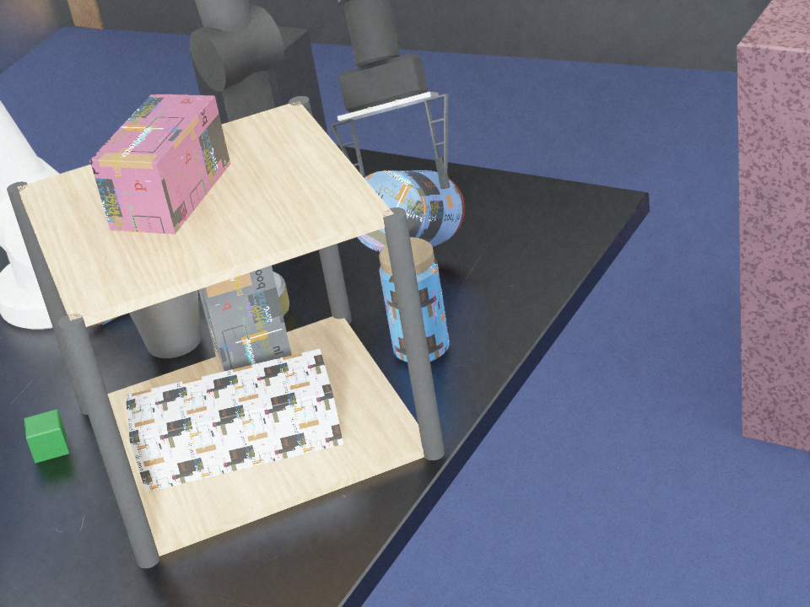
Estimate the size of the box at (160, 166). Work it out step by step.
Actual size ≈ 14.9 cm
Opposite edges: (108, 223), (216, 106)
Apparent size = √((216 - 108)² + (223 - 106)²) = 159 px
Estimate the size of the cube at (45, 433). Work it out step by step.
Actual size ≈ 4.7 cm
Opposite edges: (40, 413), (52, 457)
Apparent size = √((52 - 40)² + (457 - 413)²) = 46 px
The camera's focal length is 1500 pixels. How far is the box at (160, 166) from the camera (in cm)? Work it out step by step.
Depth = focal length × actual size / apparent size = 1500 × 14.9 / 159 = 140.6 cm
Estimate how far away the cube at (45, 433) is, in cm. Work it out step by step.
Depth = focal length × actual size / apparent size = 1500 × 4.7 / 46 = 153.3 cm
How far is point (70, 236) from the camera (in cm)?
135.6
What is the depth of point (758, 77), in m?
2.391
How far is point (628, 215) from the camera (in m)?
1.773
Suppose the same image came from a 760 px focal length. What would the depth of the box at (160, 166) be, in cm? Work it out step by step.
Depth = focal length × actual size / apparent size = 760 × 14.9 / 159 = 71.2 cm
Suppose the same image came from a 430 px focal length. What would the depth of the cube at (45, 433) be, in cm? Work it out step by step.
Depth = focal length × actual size / apparent size = 430 × 4.7 / 46 = 43.9 cm
